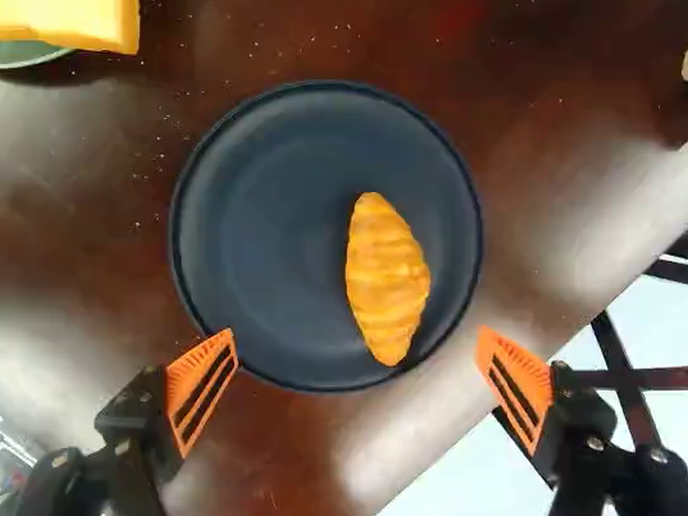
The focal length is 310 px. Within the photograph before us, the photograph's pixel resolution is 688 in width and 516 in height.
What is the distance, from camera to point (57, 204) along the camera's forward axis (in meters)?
0.26

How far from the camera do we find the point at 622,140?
0.865 ft

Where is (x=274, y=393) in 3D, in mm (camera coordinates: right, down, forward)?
(-66, 131, 288)

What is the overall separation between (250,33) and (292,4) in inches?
1.54

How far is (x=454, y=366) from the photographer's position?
29.0cm

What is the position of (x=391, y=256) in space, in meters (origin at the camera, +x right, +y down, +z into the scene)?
(0.036, -0.001, 0.229)

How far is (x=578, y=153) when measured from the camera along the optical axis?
0.26 m

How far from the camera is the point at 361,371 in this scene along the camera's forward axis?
0.28 meters

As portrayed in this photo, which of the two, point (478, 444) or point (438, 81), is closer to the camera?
point (438, 81)

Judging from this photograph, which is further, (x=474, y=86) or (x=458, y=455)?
(x=458, y=455)

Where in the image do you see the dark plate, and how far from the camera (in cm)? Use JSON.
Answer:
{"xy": [255, 213], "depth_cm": 25.9}

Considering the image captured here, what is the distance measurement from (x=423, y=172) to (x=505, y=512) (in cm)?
161.9

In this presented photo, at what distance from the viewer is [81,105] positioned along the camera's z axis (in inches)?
9.75

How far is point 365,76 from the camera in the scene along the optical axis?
25.2cm

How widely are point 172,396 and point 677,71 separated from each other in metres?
0.45

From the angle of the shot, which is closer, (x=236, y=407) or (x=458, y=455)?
(x=236, y=407)

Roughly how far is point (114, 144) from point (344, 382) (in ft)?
0.90

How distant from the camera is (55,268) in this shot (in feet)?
0.86
